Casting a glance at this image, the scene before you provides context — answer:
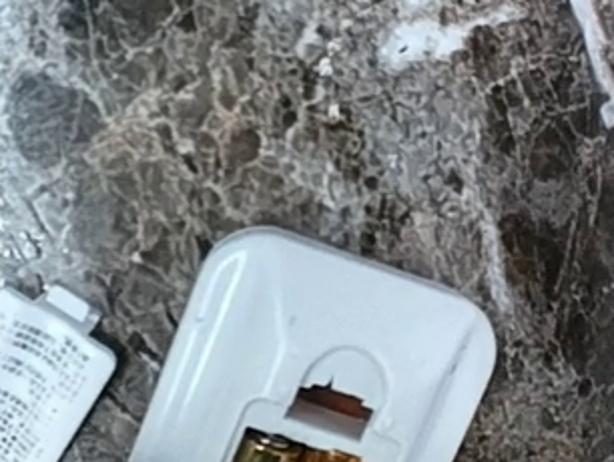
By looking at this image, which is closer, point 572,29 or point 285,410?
point 285,410

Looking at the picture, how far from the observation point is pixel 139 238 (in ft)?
0.374

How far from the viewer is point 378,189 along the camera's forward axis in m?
0.117

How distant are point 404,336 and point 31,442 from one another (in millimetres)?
67

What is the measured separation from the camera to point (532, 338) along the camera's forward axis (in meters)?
0.122

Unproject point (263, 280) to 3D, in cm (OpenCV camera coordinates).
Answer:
(-0.6, 0.7, 9.8)

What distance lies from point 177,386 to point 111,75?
53 millimetres

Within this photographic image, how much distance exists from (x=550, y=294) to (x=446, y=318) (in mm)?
31

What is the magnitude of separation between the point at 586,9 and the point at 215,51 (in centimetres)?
7.0

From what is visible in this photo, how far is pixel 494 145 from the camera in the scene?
0.118 m

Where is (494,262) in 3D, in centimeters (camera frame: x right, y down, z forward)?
(3.3, 0.6, 12.0)

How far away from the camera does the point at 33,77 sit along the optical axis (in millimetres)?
110

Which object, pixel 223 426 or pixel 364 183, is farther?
pixel 364 183

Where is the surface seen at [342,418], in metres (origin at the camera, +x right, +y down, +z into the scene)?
(0.006, 0.027, 0.098)

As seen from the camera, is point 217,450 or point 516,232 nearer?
point 217,450

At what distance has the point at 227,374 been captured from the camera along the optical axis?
97 millimetres

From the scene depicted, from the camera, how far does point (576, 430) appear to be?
4.92 inches

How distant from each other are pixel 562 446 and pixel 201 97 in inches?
3.72

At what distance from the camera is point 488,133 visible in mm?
118

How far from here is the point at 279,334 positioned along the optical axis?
0.316ft

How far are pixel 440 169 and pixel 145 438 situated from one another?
0.065m
